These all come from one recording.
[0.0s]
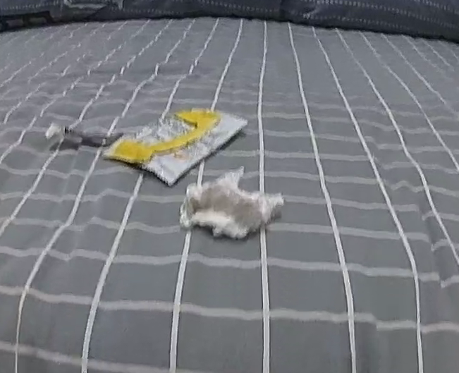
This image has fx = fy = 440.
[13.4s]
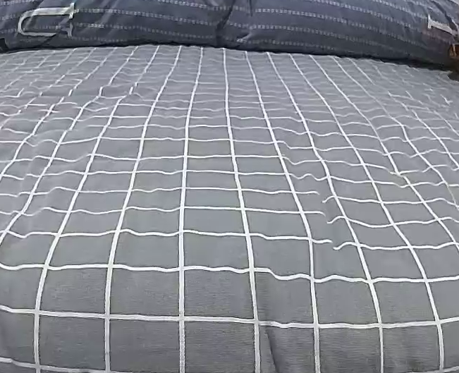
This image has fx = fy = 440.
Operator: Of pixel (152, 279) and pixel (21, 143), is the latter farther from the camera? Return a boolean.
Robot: true
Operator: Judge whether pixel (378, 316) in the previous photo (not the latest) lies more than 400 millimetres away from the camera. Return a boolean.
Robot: false
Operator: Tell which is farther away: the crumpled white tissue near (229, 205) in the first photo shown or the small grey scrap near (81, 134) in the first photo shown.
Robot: the small grey scrap
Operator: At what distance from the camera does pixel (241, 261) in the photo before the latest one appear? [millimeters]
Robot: 258 millimetres
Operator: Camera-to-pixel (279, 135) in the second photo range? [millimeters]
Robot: 515 millimetres
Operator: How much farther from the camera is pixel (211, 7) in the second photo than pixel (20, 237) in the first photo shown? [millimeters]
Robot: 636 millimetres
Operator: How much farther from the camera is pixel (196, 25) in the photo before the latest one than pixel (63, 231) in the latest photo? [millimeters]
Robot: 522 millimetres
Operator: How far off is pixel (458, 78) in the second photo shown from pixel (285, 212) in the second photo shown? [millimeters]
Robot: 915 millimetres
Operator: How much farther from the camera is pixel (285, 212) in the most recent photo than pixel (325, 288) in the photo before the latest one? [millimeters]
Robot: 119 millimetres
